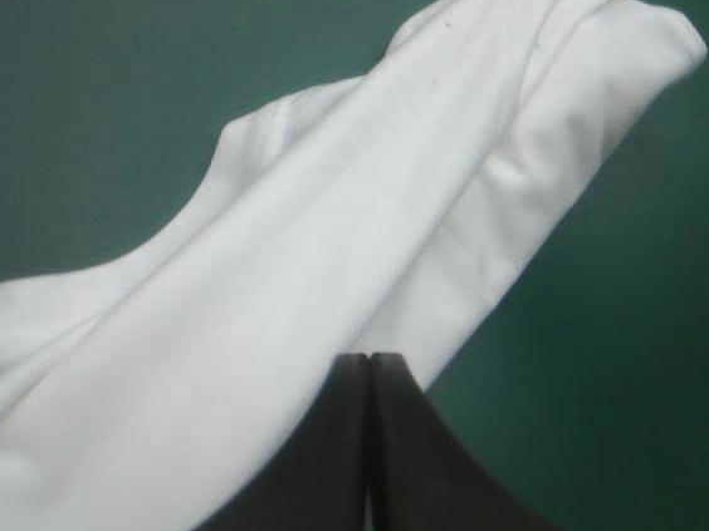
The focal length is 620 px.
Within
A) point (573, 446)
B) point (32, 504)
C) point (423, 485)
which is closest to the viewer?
point (423, 485)

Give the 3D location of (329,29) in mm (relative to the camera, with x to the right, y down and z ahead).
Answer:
(-12, -112, 289)

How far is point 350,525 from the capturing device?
0.067 meters

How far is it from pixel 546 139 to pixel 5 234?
0.230m

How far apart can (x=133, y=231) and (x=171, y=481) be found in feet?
0.302

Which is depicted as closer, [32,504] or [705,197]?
[32,504]

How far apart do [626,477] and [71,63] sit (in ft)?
0.959

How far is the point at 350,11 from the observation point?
0.968 ft

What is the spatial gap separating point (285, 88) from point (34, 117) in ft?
0.330

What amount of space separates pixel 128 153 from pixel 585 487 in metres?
0.235

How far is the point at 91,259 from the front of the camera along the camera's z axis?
0.765ft

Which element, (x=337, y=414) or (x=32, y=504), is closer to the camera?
(x=337, y=414)

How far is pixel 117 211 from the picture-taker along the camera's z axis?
0.788ft

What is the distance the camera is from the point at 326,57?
0.285 metres

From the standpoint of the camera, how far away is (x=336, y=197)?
0.821 ft

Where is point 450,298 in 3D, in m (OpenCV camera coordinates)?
(0.042, 0.014, 0.271)

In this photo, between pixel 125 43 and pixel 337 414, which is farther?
pixel 125 43

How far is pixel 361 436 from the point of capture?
3.57 inches

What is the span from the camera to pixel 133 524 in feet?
0.686

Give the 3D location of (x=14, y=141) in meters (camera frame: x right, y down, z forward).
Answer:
(-0.127, -0.047, 0.236)

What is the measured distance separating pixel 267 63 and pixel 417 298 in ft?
0.407

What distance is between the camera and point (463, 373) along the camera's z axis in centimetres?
26.7

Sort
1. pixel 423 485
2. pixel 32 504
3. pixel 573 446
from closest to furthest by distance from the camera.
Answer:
pixel 423 485, pixel 32 504, pixel 573 446
